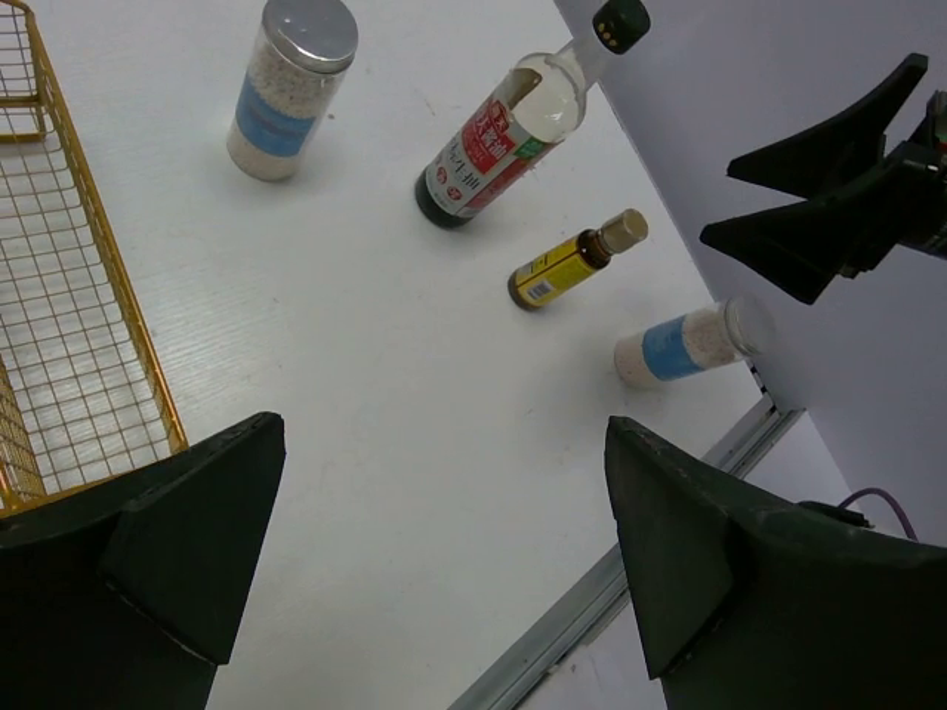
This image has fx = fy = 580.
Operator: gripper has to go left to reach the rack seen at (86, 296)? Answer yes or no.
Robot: yes
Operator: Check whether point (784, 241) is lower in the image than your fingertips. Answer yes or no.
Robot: no
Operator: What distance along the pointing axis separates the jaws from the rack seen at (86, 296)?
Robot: about 19.6 cm
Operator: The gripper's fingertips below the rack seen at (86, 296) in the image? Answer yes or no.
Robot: yes
